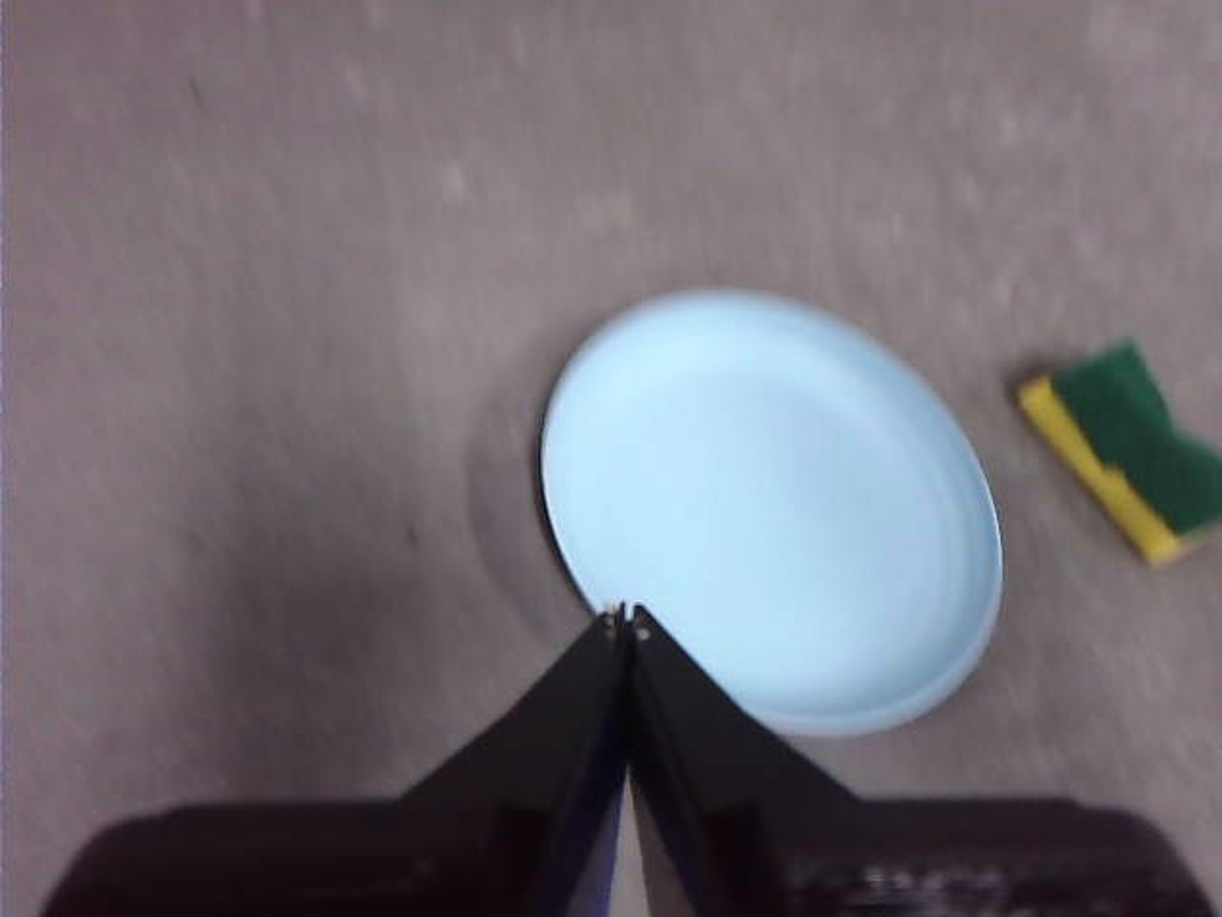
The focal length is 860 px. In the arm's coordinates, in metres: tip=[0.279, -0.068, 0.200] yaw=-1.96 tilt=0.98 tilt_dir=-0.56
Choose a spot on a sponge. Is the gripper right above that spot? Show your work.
Sponge: pixel (1100, 411)
Where the gripper would land: (487, 859)
Gap right in the picture ≈ 0.275 m
Gap up in the picture ≈ 0.205 m
Picture right, in the arm's axes = (cos(yaw), sin(yaw)) = (cos(-1.96), sin(-1.96)) = (-0.379, -0.925)
Picture up, in the arm's axes = (-sin(yaw), cos(yaw)) = (0.925, -0.379)
Move = gap right × picture right + gap up × picture up = 0.275 × (-0.379, -0.925) + 0.205 × (0.925, -0.379) = (0.085, -0.332) m
Target = tip + move = (0.279, -0.068) + (0.085, -0.332) = (0.364, -0.400) m
Length of the move = √(0.085² + (-0.332)²) = 0.343 m
Lined up (within 0.02 m)? 0.343 ≥ 0.02, so no
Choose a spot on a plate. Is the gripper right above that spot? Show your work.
Plate: pixel (757, 478)
Where the gripper would land: (487, 859)
Gap right in the picture ≈ 0.104 m
Gap up in the picture ≈ 0.157 m
Picture right, in the arm's axes = (cos(yaw), sin(yaw)) = (cos(-1.96), sin(-1.96)) = (-0.379, -0.925)
Picture up, in the arm's axes = (-sin(yaw), cos(yaw)) = (0.925, -0.379)
Move = gap right × picture right + gap up × picture up = 0.104 × (-0.379, -0.925) + 0.157 × (0.925, -0.379) = (0.106, -0.156) m
Target = tip + move = (0.279, -0.068) + (0.106, -0.156) = (0.385, -0.224) m
Length of the move = √(0.106² + (-0.156)²) = 0.189 m
Lined up (within 0.02 m)? 0.189 ≥ 0.02, so no
